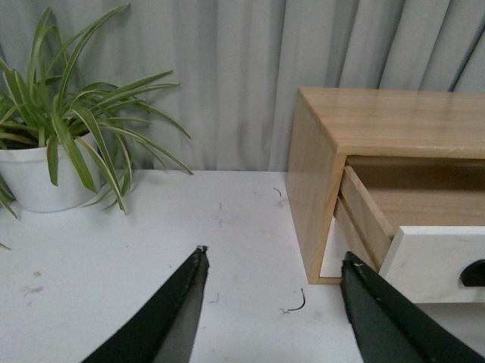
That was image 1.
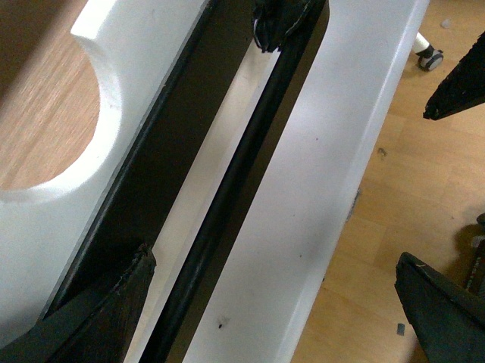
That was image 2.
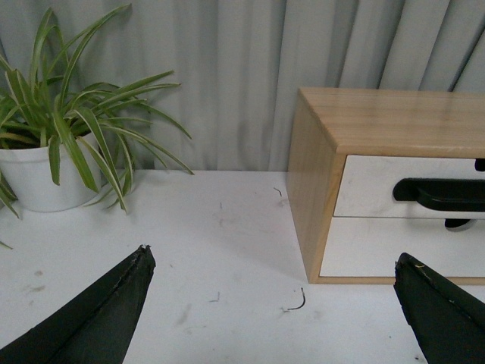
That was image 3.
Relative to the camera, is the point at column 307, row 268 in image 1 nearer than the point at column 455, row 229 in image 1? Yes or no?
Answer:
no
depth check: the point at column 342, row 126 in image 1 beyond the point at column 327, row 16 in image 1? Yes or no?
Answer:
no
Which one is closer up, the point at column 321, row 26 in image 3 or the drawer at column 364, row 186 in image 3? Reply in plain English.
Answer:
Closer: the drawer at column 364, row 186 in image 3
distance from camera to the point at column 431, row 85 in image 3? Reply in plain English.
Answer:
About 58 centimetres from the camera.
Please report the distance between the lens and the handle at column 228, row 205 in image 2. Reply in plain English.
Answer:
The depth is 10 centimetres.
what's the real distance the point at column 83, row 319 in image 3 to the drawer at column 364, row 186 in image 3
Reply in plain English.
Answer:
About 32 centimetres, straight-line.
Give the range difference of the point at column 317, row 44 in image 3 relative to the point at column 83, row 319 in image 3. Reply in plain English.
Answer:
By about 47 centimetres.
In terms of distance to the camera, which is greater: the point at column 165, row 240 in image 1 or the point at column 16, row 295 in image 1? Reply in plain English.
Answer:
It's the point at column 165, row 240 in image 1.
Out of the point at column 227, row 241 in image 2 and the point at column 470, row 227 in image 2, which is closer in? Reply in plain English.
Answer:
The point at column 227, row 241 in image 2 sits closer.
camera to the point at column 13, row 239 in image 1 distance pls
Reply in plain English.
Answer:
The point at column 13, row 239 in image 1 sits about 48 centimetres away.
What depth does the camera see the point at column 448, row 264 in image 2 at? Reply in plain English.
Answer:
Estimated at 88 centimetres.
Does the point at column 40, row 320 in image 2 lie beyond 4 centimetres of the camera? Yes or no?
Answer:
yes
